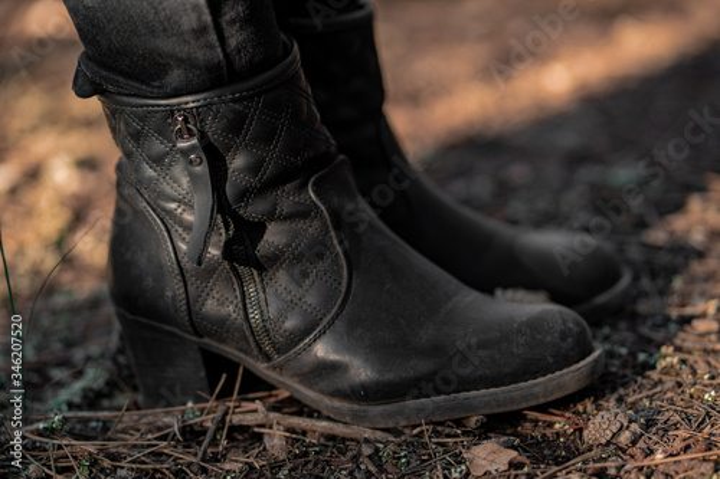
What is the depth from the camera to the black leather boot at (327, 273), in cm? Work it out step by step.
Opposite edges: (118, 320), (585, 323)
Physical size parallel to the image plane ≈ 21.7 cm
Apparent size = √((585 − 118)² + (323 − 320)²) = 467 px
Focal length ≈ 1930 px
Distance from the camera = focal length × physical size ÷ apparent size = 1930 × 21.7 ÷ 467 = 89.7 cm
